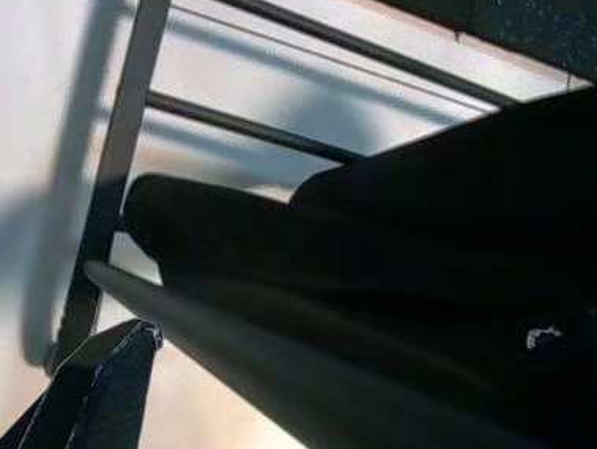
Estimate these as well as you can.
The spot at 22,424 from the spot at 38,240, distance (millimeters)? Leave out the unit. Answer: 588
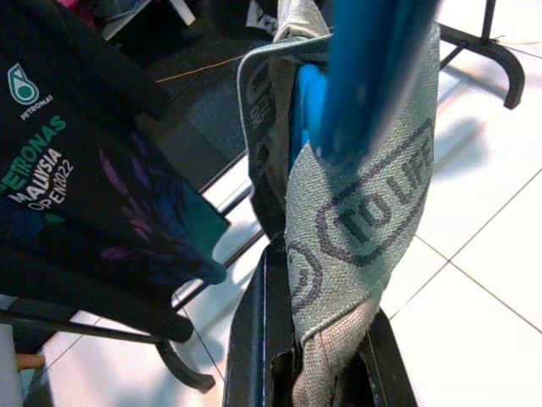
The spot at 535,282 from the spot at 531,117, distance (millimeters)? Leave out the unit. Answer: 402
